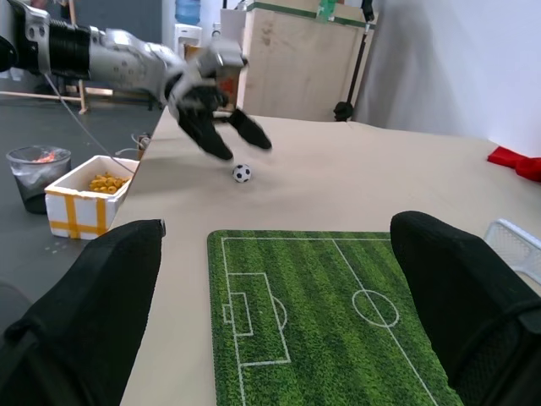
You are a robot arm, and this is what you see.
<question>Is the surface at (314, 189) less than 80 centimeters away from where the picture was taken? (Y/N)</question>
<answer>Y.</answer>
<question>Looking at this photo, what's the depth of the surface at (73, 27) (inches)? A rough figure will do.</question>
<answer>It's roughly 14 inches from the lens.</answer>
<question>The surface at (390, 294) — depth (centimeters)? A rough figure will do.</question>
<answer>The depth is 26 centimeters.</answer>
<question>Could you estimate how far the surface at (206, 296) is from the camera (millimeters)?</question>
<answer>It's about 233 millimeters away.</answer>
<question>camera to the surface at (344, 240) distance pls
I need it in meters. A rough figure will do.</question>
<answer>Its depth is about 0.32 meters.</answer>
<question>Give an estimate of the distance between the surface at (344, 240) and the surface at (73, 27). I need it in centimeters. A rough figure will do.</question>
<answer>Close to 36 centimeters.</answer>
